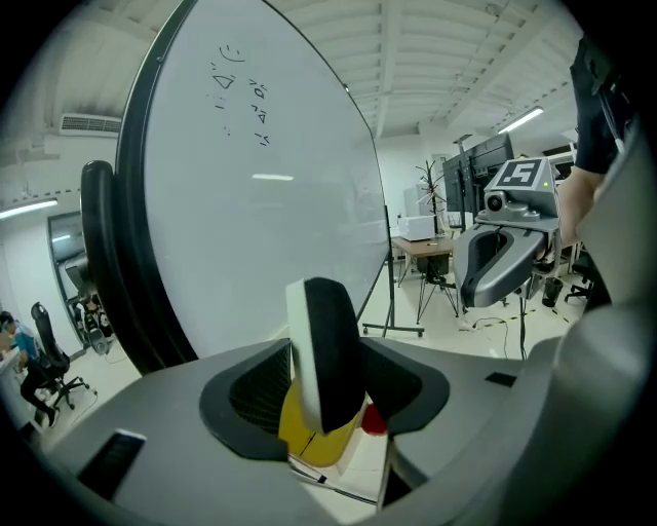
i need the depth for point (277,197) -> 0.17 m
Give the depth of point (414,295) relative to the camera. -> 1.88 m
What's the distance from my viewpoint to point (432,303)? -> 1.61 m
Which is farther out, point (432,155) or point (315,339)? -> point (432,155)
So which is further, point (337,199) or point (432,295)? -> point (432,295)
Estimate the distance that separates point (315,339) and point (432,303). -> 2.05 m
